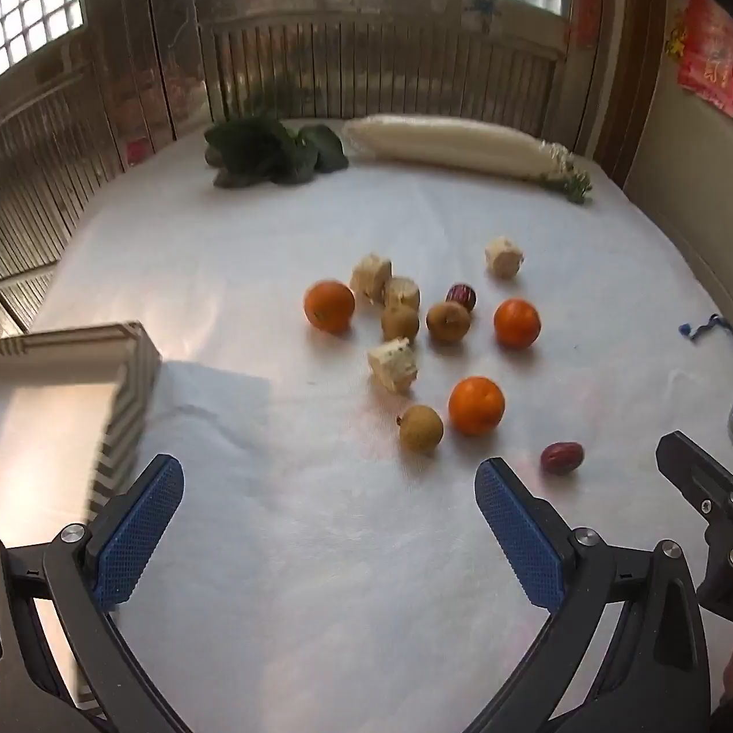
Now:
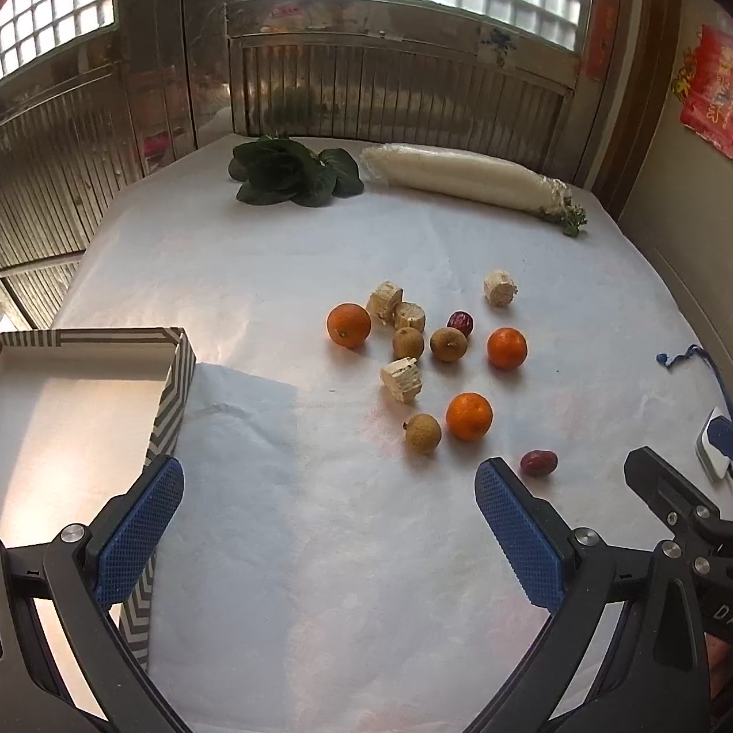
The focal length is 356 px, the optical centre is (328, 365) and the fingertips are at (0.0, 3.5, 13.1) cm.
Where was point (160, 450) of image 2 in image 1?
[115, 461]
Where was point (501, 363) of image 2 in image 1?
[511, 341]
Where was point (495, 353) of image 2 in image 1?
[503, 329]
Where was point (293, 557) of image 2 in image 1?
[265, 580]
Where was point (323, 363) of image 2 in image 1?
[301, 351]
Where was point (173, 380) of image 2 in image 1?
[129, 381]
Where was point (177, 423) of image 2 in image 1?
[136, 429]
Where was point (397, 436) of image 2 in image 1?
[390, 434]
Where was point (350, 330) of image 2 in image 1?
[329, 311]
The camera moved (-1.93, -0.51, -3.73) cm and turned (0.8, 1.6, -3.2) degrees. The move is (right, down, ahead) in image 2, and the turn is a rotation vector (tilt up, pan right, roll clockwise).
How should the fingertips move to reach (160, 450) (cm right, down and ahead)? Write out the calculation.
In image 1: (115, 461)
Lens distortion: too large to triangulate
Depth by eye ≈ 19.1 cm
Right of the camera ≈ -10.0 cm
Down from the camera ≈ 5.1 cm
From the fingertips = (right, down, depth) − fingertips = (-10.0, 5.1, 19.1) − (0.0, 3.5, 13.1) = (-10.0, 1.6, 6.0) cm
Would the fingertips close on that exact spot? no
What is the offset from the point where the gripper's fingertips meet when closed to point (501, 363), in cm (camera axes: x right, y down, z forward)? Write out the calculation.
In image 1: (511, 341)
Lens distortion: too large to triangulate
Depth by eye ≈ 25.3 cm
Right of the camera ≈ 13.4 cm
Down from the camera ≈ -0.1 cm
From the fingertips = (right, down, depth) − fingertips = (13.4, -0.1, 25.3) − (0.0, 3.5, 13.1) = (13.4, -3.6, 12.2) cm
Would the fingertips close on that exact spot? no
